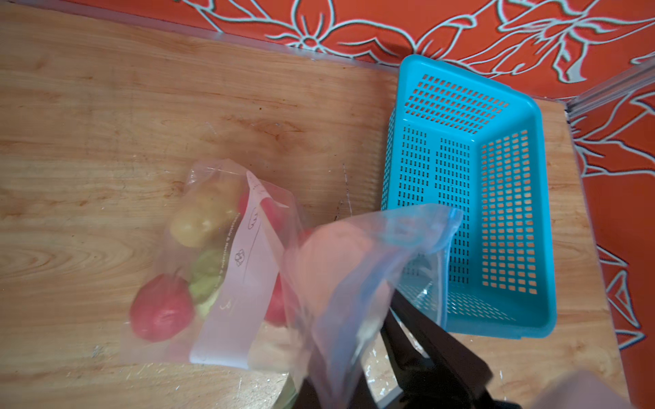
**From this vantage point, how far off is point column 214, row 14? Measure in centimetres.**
Approximately 38.6 centimetres

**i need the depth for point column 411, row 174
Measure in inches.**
Approximately 16.7 inches

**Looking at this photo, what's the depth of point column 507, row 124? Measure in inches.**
Approximately 16.5 inches

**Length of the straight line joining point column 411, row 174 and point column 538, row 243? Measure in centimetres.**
Approximately 21.0 centimetres

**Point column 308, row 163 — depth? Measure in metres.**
Approximately 0.388 metres

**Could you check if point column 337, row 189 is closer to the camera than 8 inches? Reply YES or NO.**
NO

